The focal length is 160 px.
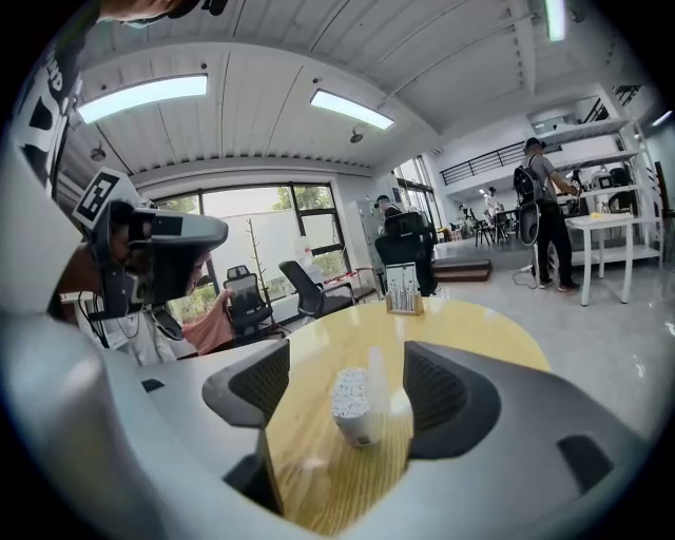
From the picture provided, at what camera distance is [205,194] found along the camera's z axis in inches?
85.61

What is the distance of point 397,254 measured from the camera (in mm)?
1305

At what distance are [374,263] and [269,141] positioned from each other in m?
2.887

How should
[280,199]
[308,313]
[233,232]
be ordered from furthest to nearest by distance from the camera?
[280,199] > [233,232] > [308,313]

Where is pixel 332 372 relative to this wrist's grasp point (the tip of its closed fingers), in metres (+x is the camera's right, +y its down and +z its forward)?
(-0.012, 0.160, 0.171)

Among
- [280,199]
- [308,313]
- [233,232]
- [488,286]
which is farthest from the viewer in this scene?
[280,199]

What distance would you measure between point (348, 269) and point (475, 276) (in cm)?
254.6

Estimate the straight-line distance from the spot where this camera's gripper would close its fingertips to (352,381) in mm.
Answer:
102

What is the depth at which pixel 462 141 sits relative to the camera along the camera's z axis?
3.208m

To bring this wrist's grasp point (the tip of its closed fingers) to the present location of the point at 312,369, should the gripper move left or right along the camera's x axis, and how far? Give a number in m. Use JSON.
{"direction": "left", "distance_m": 0.056}

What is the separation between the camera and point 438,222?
4.606 meters

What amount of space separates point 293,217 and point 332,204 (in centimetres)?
103.7

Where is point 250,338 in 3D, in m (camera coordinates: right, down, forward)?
(-1.344, 1.074, 2.017)

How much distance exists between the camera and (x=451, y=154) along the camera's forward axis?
143.66 inches

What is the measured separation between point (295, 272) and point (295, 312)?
1622 millimetres

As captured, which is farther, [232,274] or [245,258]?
[245,258]

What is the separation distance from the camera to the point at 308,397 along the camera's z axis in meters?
0.225

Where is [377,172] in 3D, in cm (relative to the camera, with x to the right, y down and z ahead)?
(92.7, -246.5, 384.0)

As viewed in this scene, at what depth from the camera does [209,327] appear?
4.564 feet

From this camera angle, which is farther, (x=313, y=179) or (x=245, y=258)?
(x=313, y=179)

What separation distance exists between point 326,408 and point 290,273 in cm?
136.4

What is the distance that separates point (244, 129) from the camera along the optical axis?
1.592 metres

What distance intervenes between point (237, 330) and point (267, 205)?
227.6 cm

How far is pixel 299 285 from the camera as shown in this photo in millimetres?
1543

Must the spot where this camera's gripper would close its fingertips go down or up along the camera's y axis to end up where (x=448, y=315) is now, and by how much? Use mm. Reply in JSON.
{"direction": "down", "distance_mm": 76}

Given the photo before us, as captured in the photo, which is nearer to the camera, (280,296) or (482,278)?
(482,278)

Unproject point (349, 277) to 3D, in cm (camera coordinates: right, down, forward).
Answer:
(13.3, 23.6, 283.2)
